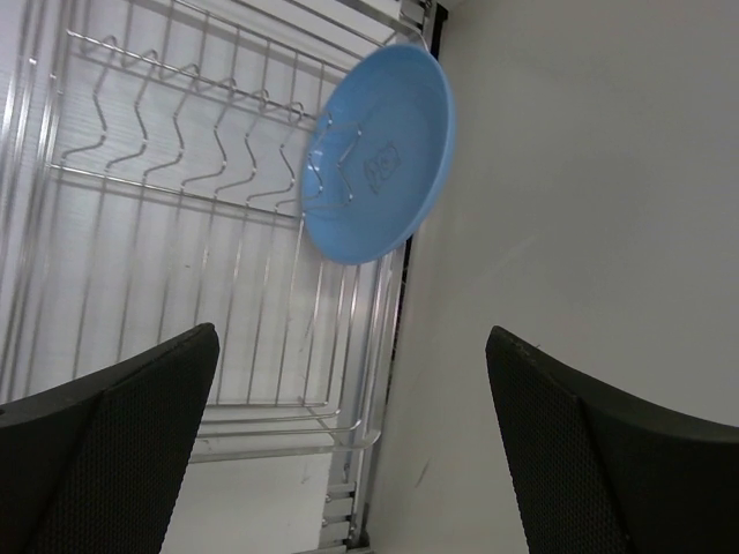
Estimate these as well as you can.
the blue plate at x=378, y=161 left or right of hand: right
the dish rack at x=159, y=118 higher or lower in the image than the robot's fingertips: higher
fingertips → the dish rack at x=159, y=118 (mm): 363
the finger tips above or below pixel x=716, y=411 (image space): above
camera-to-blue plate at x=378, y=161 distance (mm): 423
